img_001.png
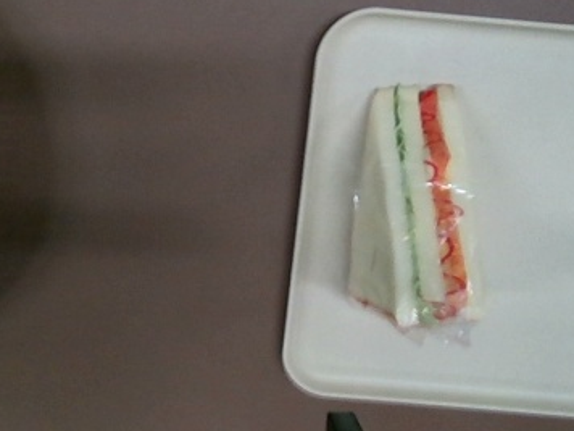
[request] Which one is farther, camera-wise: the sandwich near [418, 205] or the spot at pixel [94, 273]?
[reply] The spot at pixel [94, 273]
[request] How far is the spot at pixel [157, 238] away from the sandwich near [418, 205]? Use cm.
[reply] Roughly 17.1 cm
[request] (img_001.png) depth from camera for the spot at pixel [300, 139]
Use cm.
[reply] Roughly 39.7 cm
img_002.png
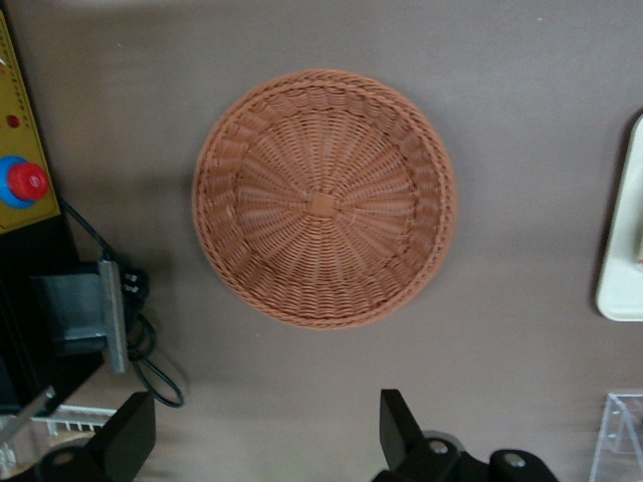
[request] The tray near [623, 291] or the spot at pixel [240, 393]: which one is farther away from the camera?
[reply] The spot at pixel [240, 393]
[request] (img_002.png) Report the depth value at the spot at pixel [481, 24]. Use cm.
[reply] Roughly 41.3 cm
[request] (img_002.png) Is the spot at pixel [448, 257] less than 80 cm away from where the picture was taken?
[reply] Yes
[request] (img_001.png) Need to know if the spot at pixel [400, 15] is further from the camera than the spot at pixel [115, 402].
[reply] No
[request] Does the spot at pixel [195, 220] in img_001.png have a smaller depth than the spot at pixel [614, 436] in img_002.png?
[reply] Yes
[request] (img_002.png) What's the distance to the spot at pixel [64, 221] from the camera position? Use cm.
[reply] Roughly 51.4 cm
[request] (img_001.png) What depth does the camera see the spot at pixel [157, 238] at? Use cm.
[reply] Roughly 41.6 cm
